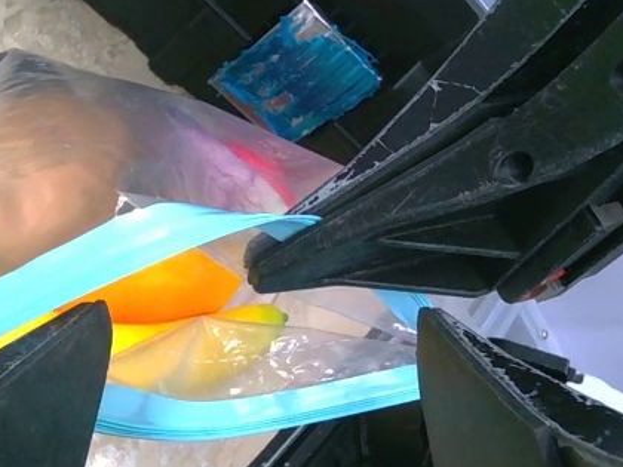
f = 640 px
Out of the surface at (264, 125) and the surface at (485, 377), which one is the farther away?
surface at (264, 125)

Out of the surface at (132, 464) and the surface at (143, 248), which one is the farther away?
surface at (132, 464)

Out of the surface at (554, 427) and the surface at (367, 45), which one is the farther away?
surface at (367, 45)

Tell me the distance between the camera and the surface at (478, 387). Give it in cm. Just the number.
10.0

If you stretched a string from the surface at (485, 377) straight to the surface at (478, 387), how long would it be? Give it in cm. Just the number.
0.2

